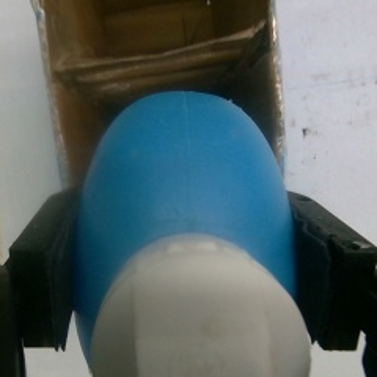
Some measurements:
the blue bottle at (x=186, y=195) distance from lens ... 7.5 centimeters
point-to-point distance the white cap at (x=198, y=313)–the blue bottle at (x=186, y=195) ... 2.8 centimeters
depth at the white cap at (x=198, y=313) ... 5.3 centimeters
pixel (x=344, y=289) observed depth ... 7.7 centimeters
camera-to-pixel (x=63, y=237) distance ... 7.7 centimeters
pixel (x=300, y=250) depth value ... 8.8 centimeters
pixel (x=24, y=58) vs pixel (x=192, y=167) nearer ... Pixel (x=192, y=167)
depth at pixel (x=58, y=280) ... 7.3 centimeters
